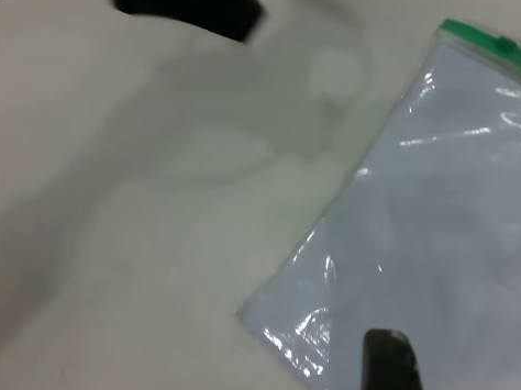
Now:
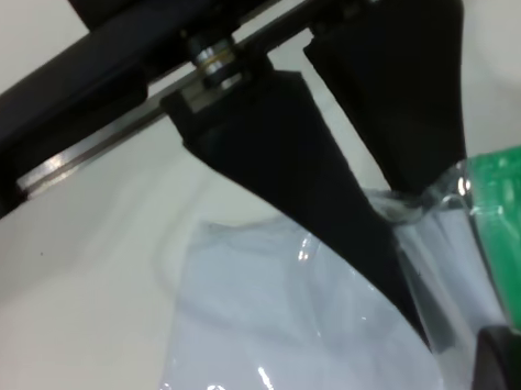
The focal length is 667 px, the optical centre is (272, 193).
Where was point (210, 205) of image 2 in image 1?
[226, 208]
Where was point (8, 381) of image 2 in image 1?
[102, 372]
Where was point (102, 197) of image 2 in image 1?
[139, 228]
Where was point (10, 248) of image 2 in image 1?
[71, 286]
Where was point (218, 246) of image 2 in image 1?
[240, 231]
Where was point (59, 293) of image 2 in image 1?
[126, 301]
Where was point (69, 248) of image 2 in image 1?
[123, 270]
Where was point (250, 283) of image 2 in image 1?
[270, 245]
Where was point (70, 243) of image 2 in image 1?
[123, 266]
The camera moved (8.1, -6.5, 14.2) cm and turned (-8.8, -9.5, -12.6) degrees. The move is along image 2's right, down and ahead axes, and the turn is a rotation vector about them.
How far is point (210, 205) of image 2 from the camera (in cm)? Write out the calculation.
In image 1: (226, 208)
Lens distortion: small
With the camera's turn undone = (226, 208) rotated by (8.8, 9.5, 12.6) degrees = (345, 107)
Shift in x = 345 - 210 = 135 px
Pixels from centre = 345 - 272 = 73 px
Depth = (focal length · move right - pixels from centre · move ahead) / shift = (667 · 8.1 - 73 · 14.2) / 135 = (5402.7 - 1036.6) / 135 = 4366.1 / 135 = 32.3 cm
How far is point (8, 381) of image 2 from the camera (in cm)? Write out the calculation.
In image 1: (102, 372)
Lens distortion: small
With the camera's turn undone = (102, 372) rotated by (8.8, 9.5, 12.6) degrees = (196, 236)
Shift in x = 196 - 8 = 188 px
Pixels from centre = 196 - 272 = -76 px
Depth = (focal length · move right - pixels from centre · move ahead) / shift = (667 · 8.1 - (-76) · 14.2) / 188 = (5402.7 - (-1079.2)) / 188 = 6481.9 / 188 = 34.5 cm
